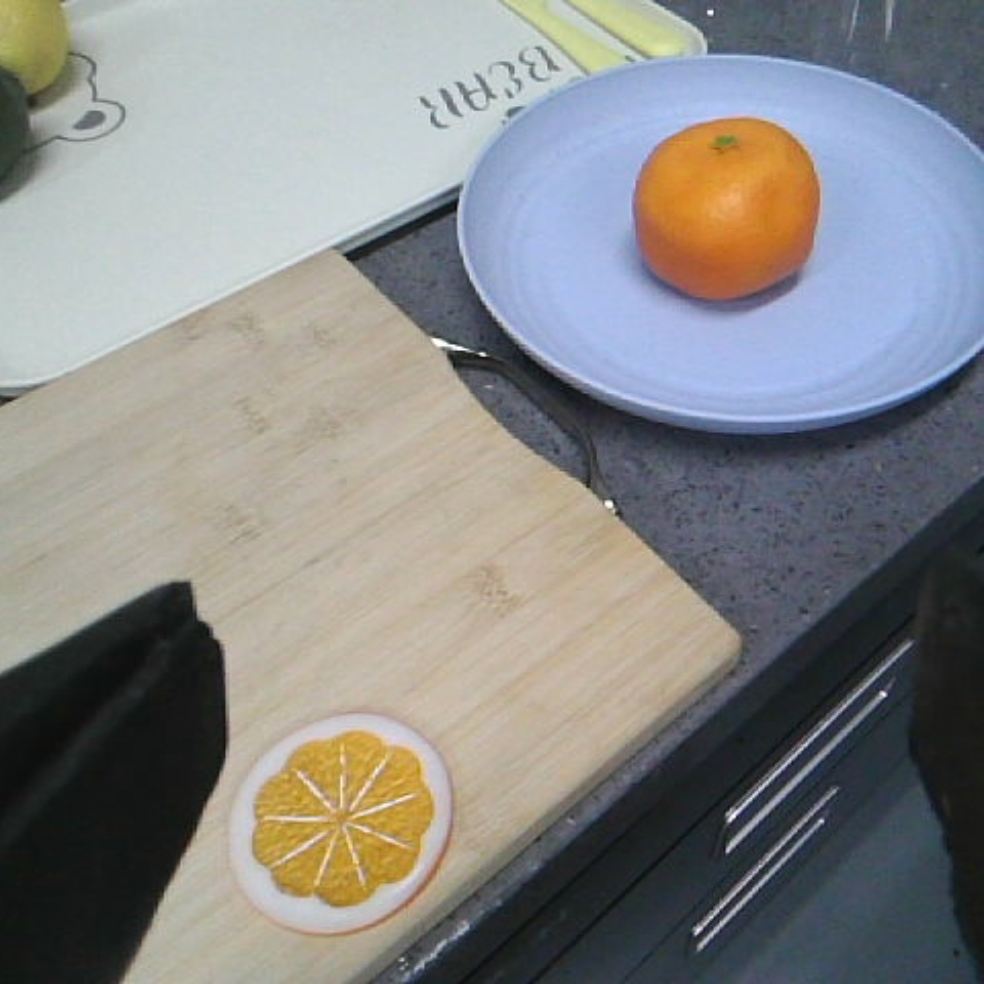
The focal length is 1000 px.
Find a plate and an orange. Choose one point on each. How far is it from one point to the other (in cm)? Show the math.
Plate: at (909, 285), depth ~ 41.3 cm
Orange: at (726, 193), depth ~ 37.0 cm
Offset across the image ~ 8.5 cm
Depth offset = 41.3 - 37.0 = 4.3 cm
Distance = sqrt(offset across the image**2 + depth offset**2) = sqrt(8.5**2 + 4.3**2) = 9.5 cm
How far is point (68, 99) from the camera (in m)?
0.506
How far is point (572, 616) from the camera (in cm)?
30.8
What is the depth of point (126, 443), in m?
0.352
